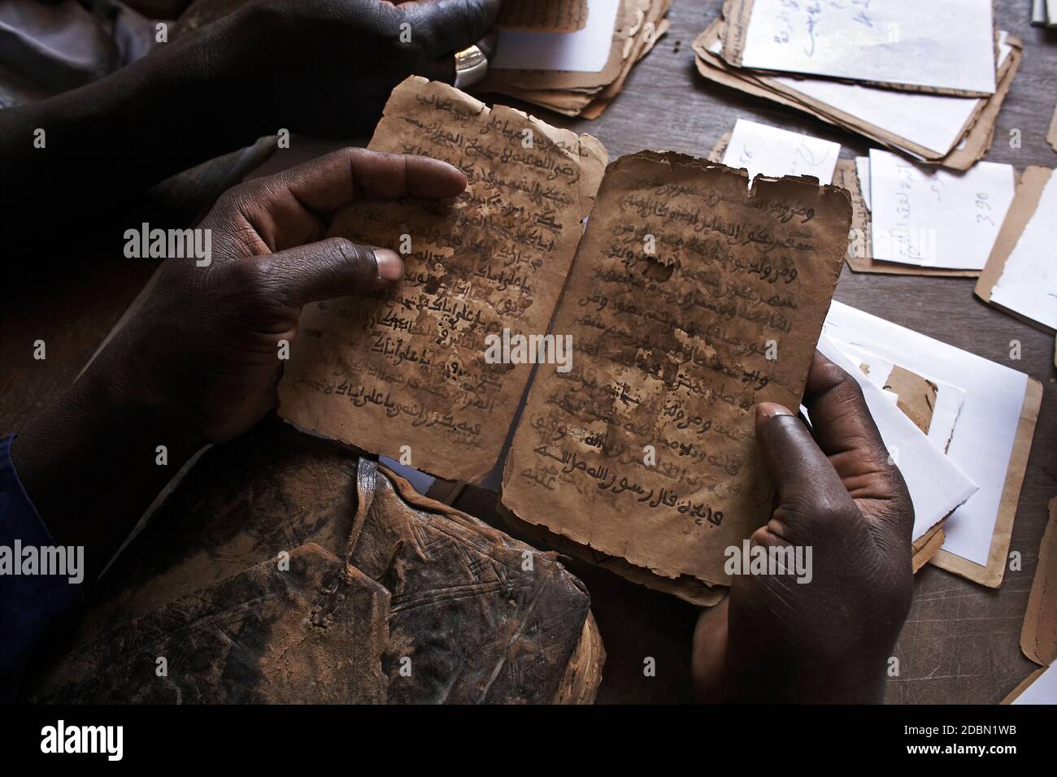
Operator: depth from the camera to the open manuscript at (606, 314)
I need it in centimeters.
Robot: Approximately 35.7 centimeters.
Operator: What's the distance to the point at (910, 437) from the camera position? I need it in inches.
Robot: Depth: 15.8 inches.
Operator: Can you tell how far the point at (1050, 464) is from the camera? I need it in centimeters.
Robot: It's 41.3 centimeters away.
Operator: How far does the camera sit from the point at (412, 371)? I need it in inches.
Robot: It's roughly 14.3 inches from the lens.
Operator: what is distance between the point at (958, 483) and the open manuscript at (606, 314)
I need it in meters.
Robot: Just about 0.182 meters.
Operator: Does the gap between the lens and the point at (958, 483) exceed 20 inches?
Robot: nope
